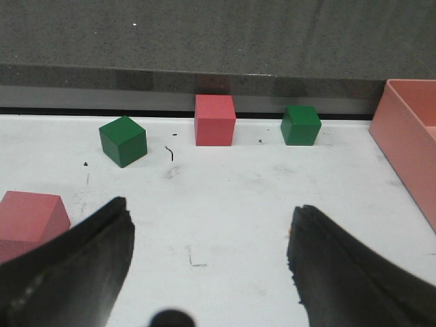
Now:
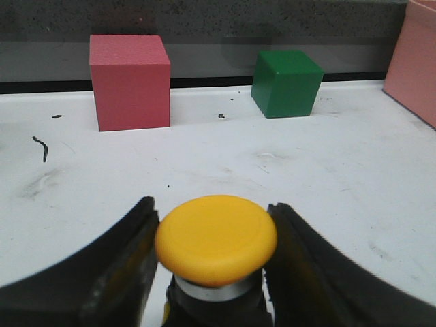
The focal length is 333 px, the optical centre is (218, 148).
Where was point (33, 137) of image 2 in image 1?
[165, 146]
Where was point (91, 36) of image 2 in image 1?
[196, 95]
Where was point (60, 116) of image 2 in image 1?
[176, 134]
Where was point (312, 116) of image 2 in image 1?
[314, 146]
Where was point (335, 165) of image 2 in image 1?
[317, 179]
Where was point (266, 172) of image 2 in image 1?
[278, 178]
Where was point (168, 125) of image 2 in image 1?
[230, 145]
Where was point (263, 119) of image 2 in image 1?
[284, 145]
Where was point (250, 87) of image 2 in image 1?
[280, 122]
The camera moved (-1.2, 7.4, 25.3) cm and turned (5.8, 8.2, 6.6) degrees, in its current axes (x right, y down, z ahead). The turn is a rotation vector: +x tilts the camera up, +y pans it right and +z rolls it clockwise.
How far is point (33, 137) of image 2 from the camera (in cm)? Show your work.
Same point in image 1: (165, 146)
Lens distortion: small
With the camera's turn undone = (165, 146) rotated by (-5.8, -8.2, -6.6) degrees = (116, 189)
Shift in x = 116 − 33 = 83 px
Pixels from centre = 116 − 218 = -102 px
Depth = (focal length × move right − pixels from centre × move ahead) / shift = (333 × (-1.2) − (-102) × 25.3) / 83 = (-399.6 − (-2580.6)) / 83 = 2181 / 83 = 26.3 cm
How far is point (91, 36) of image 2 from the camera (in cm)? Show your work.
Same point in image 1: (196, 95)
Lens distortion: small
With the camera's turn undone = (196, 95) rotated by (-5.8, -8.2, -6.6) degrees = (144, 134)
Shift in y = 134 − 36 = 98 px
Pixels from centre = 134 − 148 = -14 px
Depth = (focal length × move down − pixels from centre × move ahead) / shift = (333 × 7.4 − (-14) × 25.3) / 98 = (2464.2 − (-354.2)) / 98 = 2818.4 / 98 = 28.8 cm
